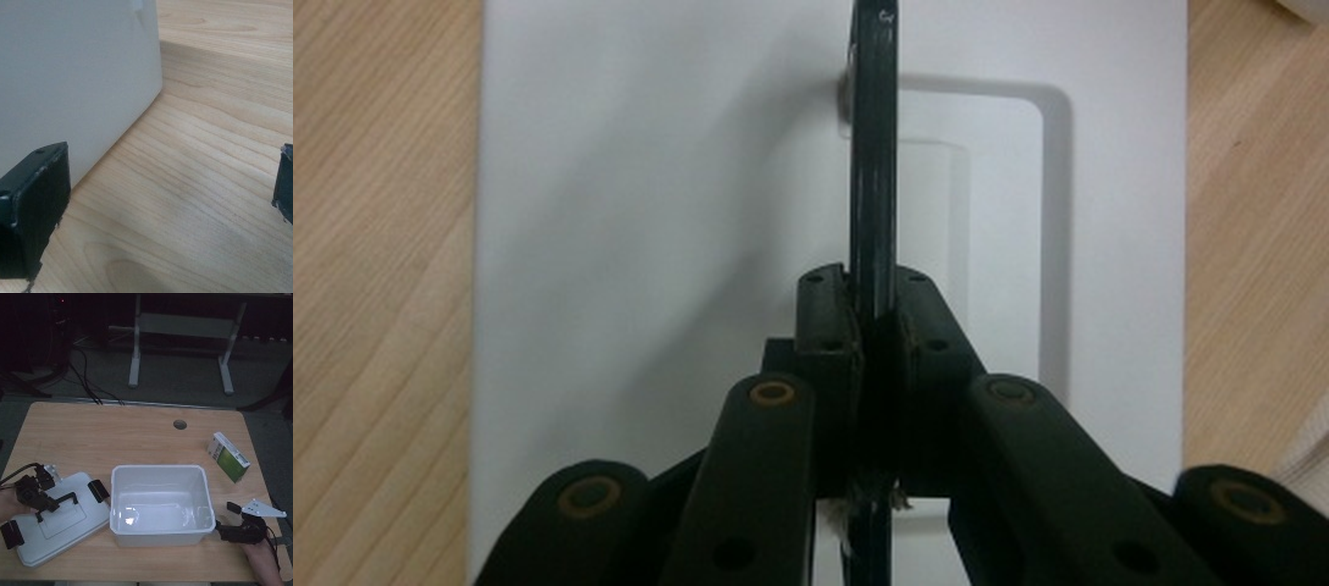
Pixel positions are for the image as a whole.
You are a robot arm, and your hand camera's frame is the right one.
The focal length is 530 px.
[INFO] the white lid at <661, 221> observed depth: 153 millimeters
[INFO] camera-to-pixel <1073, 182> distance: 165 millimeters
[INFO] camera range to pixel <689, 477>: 70 millimeters
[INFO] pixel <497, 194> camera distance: 148 millimeters
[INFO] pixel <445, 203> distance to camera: 147 millimeters
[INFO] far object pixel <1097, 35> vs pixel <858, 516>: Pixel <1097, 35>
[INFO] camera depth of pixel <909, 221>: 161 millimeters
